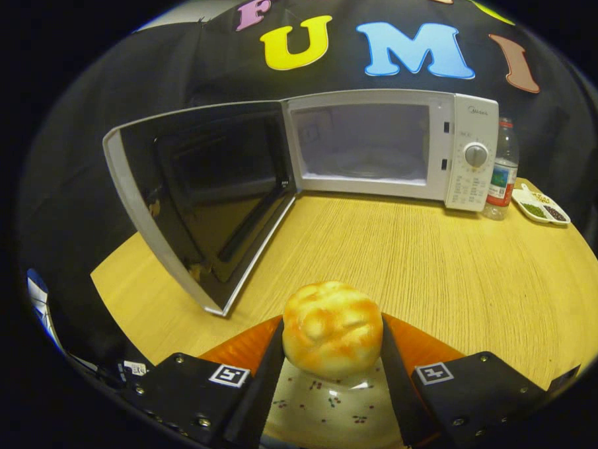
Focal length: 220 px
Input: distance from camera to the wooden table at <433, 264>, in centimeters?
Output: approx. 23.6 centimeters
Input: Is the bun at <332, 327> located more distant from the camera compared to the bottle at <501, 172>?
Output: no
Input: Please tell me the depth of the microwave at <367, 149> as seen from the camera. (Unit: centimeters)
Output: approx. 38.0 centimeters
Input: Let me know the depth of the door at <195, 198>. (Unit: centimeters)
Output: approx. 19.0 centimeters
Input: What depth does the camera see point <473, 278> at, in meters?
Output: approx. 0.197 meters
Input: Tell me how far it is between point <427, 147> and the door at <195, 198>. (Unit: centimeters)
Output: approx. 36.4 centimeters
